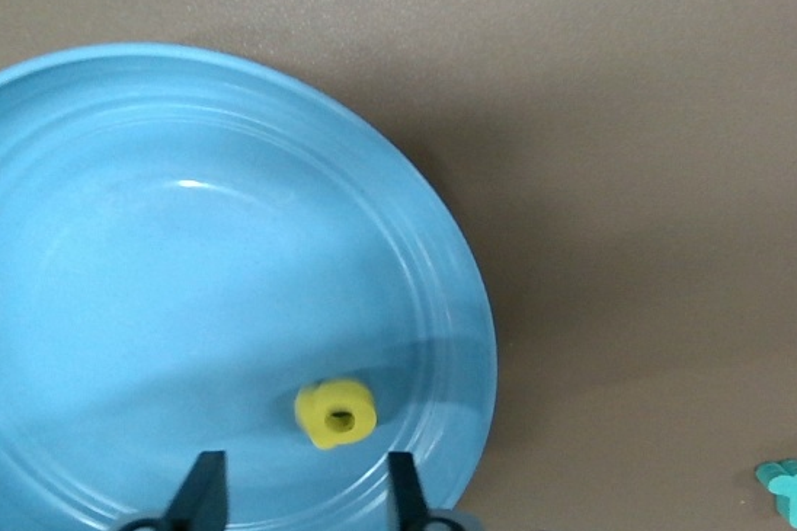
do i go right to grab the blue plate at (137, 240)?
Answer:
Nope.
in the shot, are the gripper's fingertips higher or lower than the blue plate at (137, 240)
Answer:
Lower.
